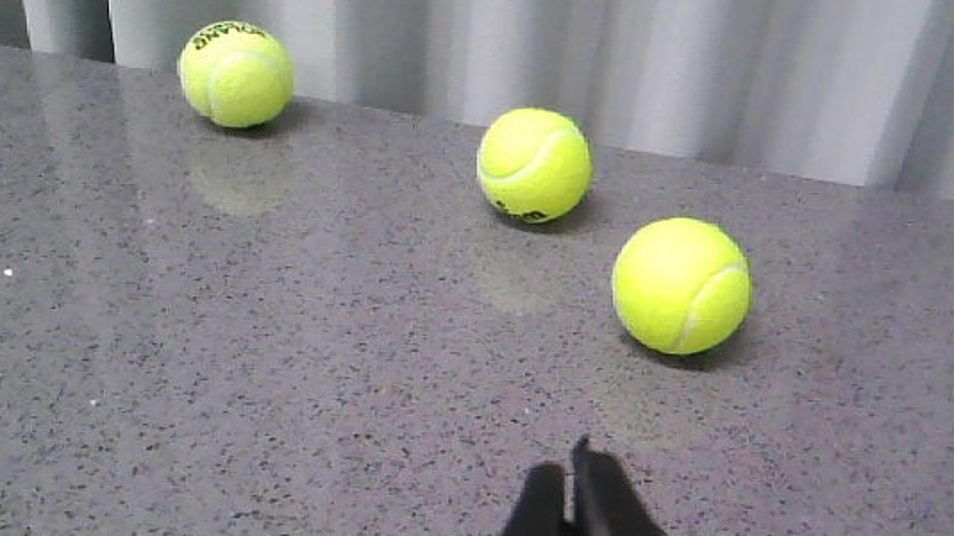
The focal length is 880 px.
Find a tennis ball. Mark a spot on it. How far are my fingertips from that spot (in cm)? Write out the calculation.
Where the fingertips would meet: pixel (581, 524), depth ~ 11.7 cm
Tennis ball: pixel (236, 72), depth ~ 54.0 cm
Forward = object depth - fingertip depth = 54.0 - 11.7 = 42.3 cm
Right of the fingertips ~ -19.9 cm
Down from the fingertips ~ -16.0 cm
Distance = sqrt(forward**2 + right**2 + down**2) = sqrt(42.3**2 + (-19.9)**2 + (-16.0)**2) = 49.4 cm
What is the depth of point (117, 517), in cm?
31.0
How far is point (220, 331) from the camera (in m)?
0.403
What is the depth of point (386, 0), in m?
0.621
